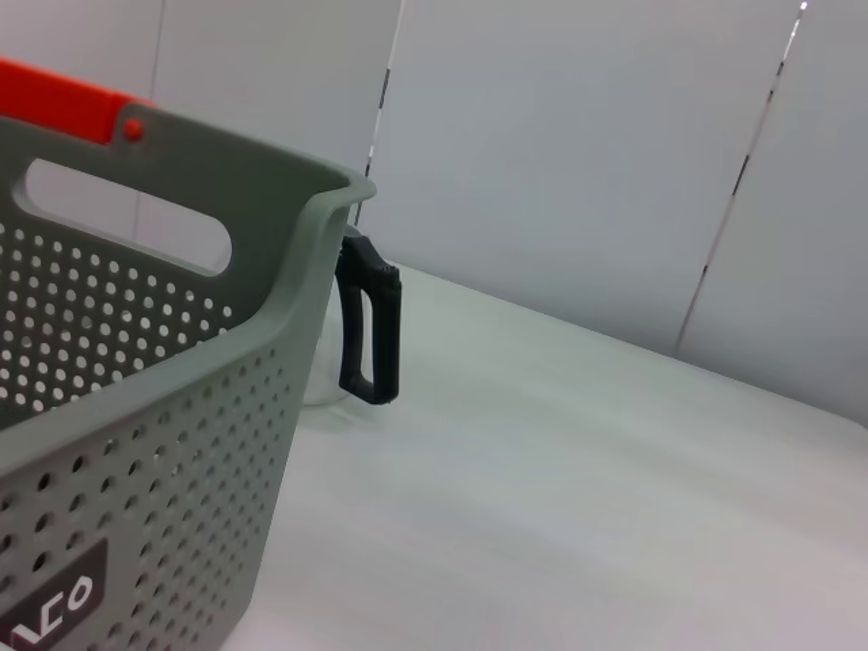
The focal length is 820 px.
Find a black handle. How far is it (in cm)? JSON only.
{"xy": [362, 271], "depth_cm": 51.4}
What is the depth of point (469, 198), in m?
0.917
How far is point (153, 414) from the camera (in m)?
0.205
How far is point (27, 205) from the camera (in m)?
0.382
